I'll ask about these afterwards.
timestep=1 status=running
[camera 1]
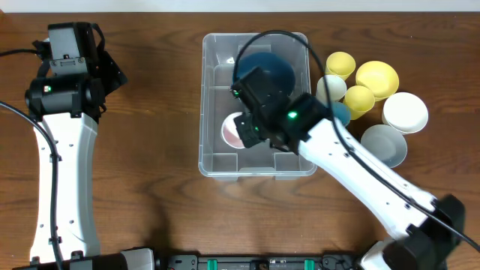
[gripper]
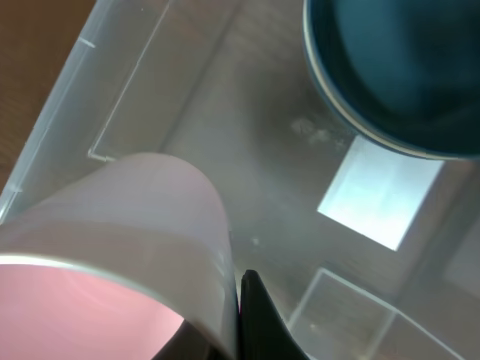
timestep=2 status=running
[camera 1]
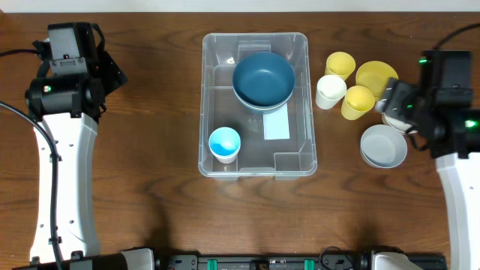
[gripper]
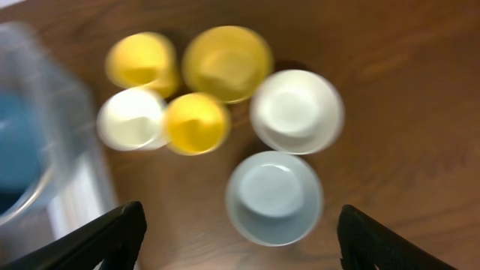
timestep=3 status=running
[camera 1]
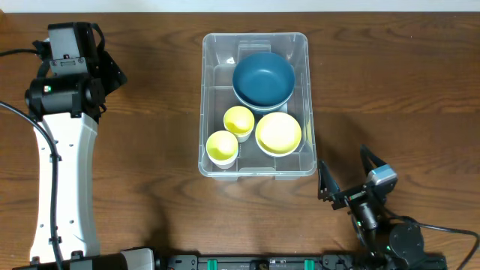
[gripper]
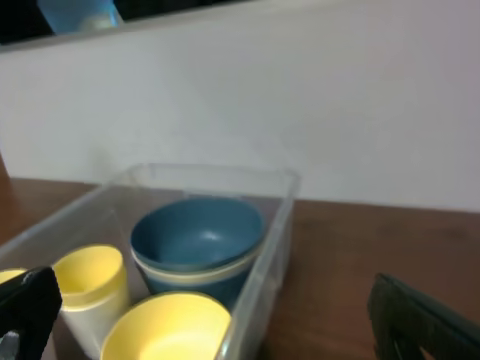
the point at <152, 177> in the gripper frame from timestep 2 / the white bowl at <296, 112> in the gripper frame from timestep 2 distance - 24 centimetres
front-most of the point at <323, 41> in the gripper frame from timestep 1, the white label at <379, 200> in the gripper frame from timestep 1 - the point at <323, 41> in the gripper frame from timestep 1
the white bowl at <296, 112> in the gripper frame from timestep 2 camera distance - 38 centimetres
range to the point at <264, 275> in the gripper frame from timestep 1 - 28 centimetres
